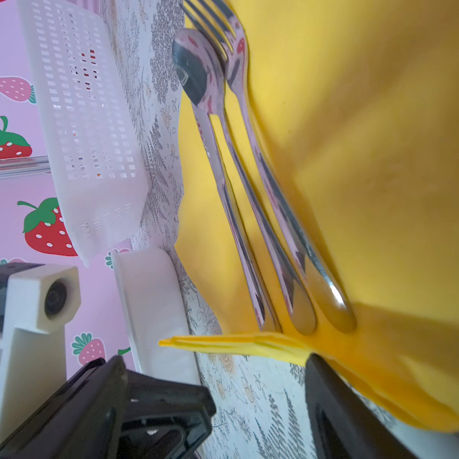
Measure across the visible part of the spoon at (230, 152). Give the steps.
Real size: about 15.9 cm
Endpoints: (183, 29), (301, 333)
Size in the image = sqrt((301 - 183)^2 + (333 - 29)^2) = 326 px
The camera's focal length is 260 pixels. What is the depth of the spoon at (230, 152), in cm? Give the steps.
Depth = focal length * real size / size in the image = 260 * 15.9 / 326 = 12.7 cm
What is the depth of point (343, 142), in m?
0.083
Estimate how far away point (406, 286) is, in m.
0.075
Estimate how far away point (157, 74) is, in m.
0.238
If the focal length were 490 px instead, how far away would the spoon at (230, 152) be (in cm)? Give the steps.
Depth = focal length * real size / size in the image = 490 * 15.9 / 326 = 23.9 cm
